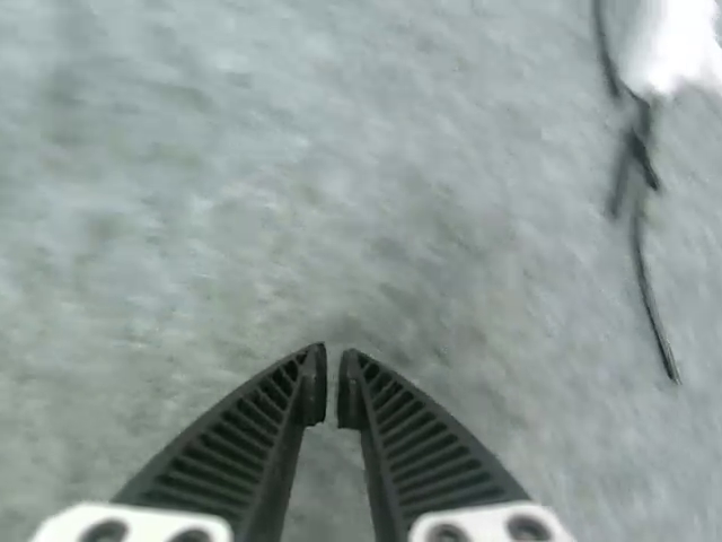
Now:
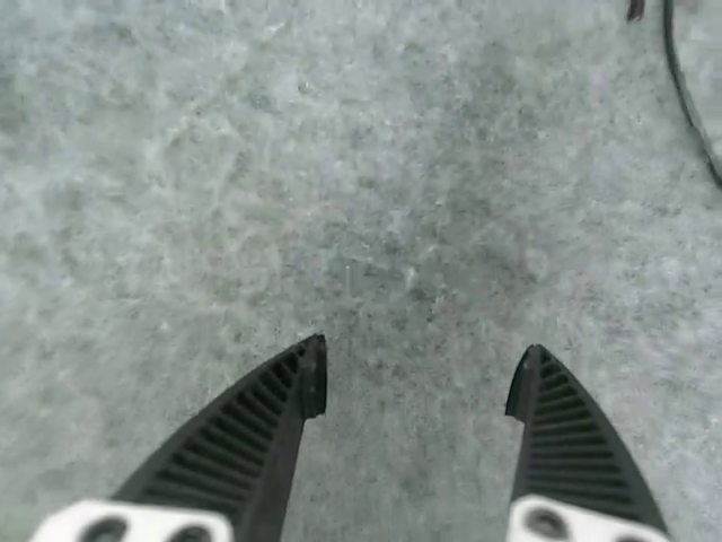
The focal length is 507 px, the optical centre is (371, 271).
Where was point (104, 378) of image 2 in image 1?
[59, 420]
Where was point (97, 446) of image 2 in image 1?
[26, 499]
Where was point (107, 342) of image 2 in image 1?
[75, 380]
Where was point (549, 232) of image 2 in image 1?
[529, 365]
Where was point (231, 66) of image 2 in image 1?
[280, 144]
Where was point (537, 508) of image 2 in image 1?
on the gripper
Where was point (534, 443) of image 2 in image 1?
on the gripper
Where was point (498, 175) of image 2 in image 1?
[492, 303]
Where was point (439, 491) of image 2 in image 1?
out of view
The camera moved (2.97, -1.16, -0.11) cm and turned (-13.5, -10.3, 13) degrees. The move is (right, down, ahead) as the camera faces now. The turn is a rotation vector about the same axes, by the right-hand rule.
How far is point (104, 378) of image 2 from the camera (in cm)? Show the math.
Same point in image 1: (59, 420)
Lens distortion: small
Corrected for the turn = (59, 420) rotated by (13.5, 10.3, -13) degrees = (207, 338)
Parallax in x = 207 − 104 = 103 px
Pixels from centre = 207 − 371 = -164 px
Depth = (focal length × move right − pixels from centre × move ahead) / parallax = (507 × 2.97 − (-164) × (-0.11)) / 103 = (1505.79 − 18.04) / 103 = 1487.75 / 103 = 14.4 cm
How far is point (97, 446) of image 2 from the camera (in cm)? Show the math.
Same point in image 1: (26, 499)
Lens distortion: small
Corrected for the turn = (26, 499) rotated by (13.5, 10.3, -13) degrees = (203, 404)
Parallax in x = 203 − 97 = 106 px
Pixels from centre = 203 − 371 = -168 px
Depth = (focal length × move right − pixels from centre × move ahead) / parallax = (507 × 2.97 − (-168) × (-0.11)) / 106 = (1505.79 − 18.48) / 106 = 1487.31 / 106 = 14.0 cm
